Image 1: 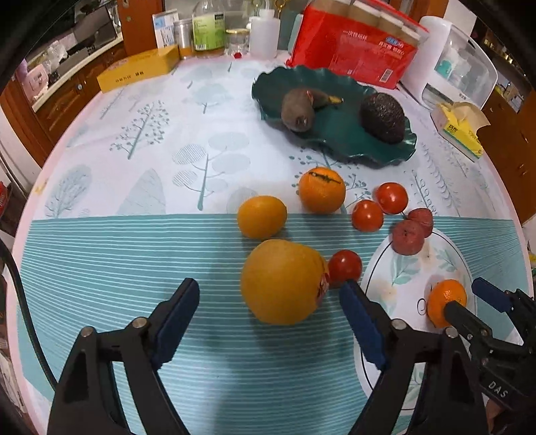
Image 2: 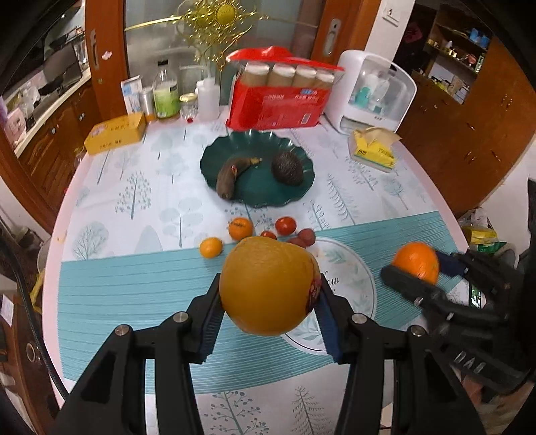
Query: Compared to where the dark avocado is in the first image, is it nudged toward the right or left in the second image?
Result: Left
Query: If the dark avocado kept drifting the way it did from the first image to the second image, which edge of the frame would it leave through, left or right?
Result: Left
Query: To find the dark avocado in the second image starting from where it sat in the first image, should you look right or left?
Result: Left
